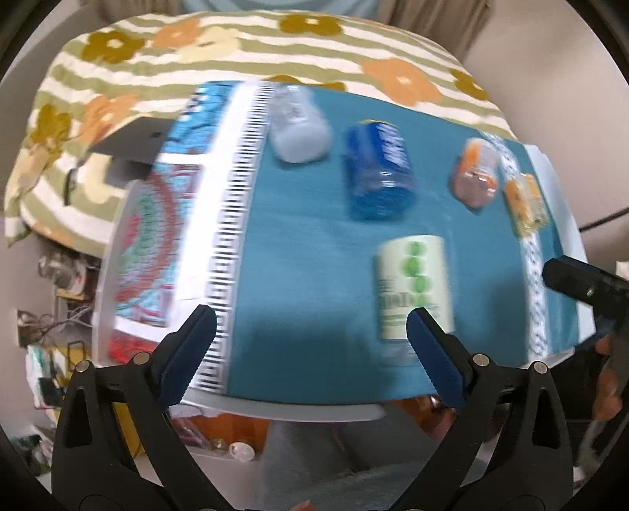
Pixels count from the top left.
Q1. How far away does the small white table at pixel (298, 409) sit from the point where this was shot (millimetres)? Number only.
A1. 175

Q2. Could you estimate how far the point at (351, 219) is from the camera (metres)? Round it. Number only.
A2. 0.25

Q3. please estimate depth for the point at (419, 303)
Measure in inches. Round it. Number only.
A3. 7

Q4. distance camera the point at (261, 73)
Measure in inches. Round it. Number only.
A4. 23

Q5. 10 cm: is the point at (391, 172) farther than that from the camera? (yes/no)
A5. yes

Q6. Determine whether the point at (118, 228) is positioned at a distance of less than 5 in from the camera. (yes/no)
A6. no

